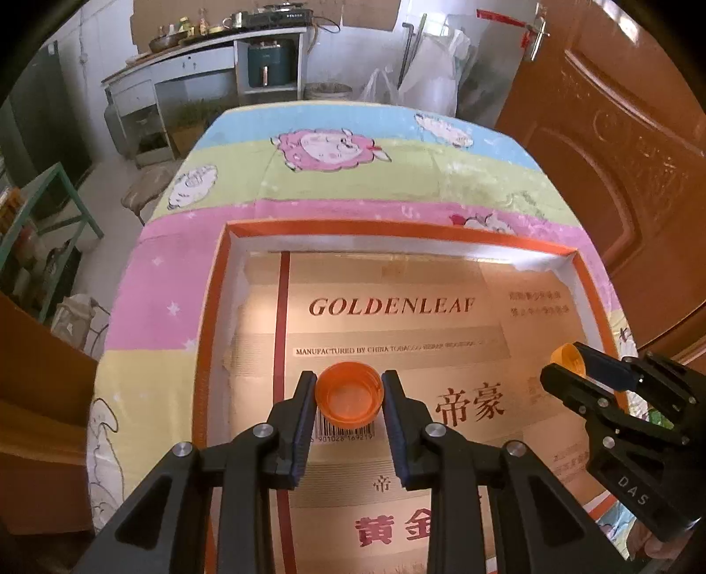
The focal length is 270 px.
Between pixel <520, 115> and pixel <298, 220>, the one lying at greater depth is pixel <520, 115>.
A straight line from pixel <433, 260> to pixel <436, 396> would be 9.9 cm long.
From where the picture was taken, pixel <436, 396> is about 14.6 cm away.
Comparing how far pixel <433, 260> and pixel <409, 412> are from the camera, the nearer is pixel <409, 412>.
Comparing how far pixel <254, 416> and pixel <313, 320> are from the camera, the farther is pixel <313, 320>.
